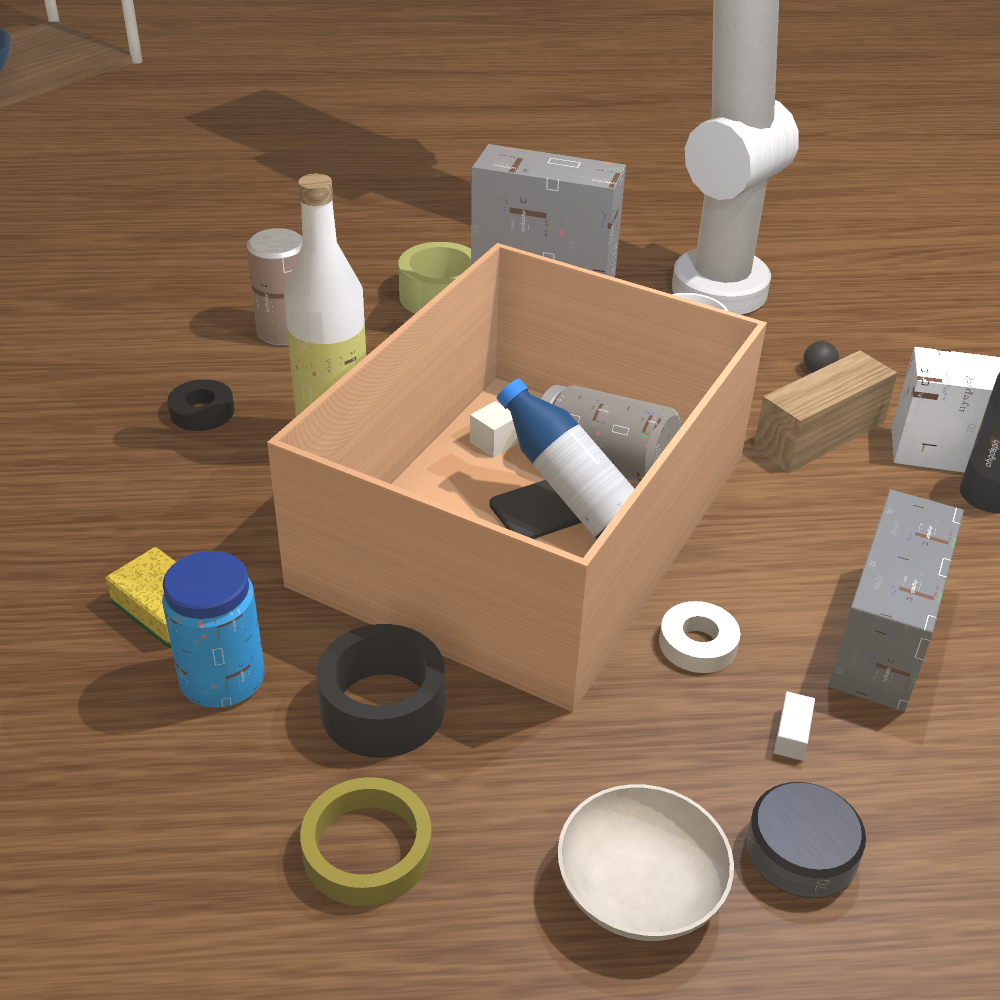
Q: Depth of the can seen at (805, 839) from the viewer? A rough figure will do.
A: 94 centimetres
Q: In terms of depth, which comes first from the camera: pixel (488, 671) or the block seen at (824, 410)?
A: pixel (488, 671)
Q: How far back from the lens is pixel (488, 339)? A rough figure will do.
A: 139 centimetres
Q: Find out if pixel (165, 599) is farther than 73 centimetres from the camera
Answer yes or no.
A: yes
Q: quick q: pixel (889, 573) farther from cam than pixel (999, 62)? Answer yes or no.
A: no
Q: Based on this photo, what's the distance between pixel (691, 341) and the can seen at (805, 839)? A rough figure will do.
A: 54 centimetres
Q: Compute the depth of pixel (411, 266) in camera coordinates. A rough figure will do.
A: 156 centimetres
